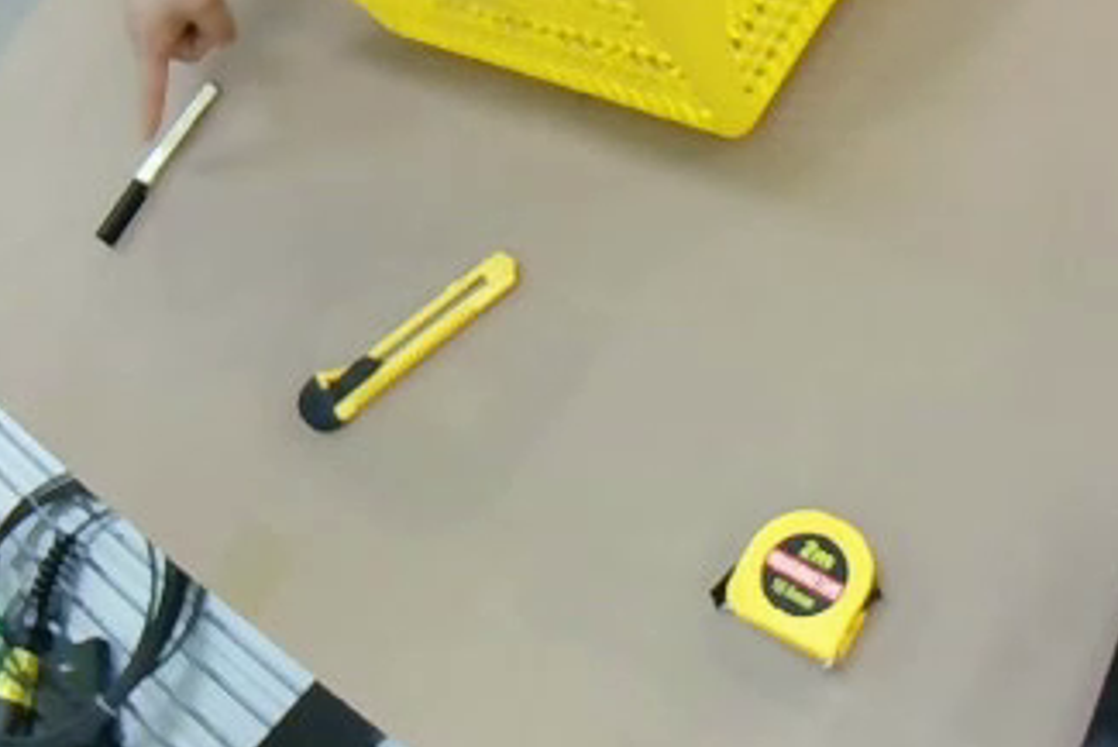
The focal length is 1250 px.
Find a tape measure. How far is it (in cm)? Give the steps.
Location: (806, 580)
Edges: (749, 544), (865, 611)
Span in the image = sqrt((865 - 749)^2 + (611 - 544)^2) = 134 px
Actual span: about 6.0 cm
Distance from the camera = focal length * actual span / span in the image = 1250 * 6.0 / 134 = 56.0 cm
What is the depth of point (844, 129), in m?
0.64
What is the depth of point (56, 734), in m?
0.80
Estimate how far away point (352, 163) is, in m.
0.75
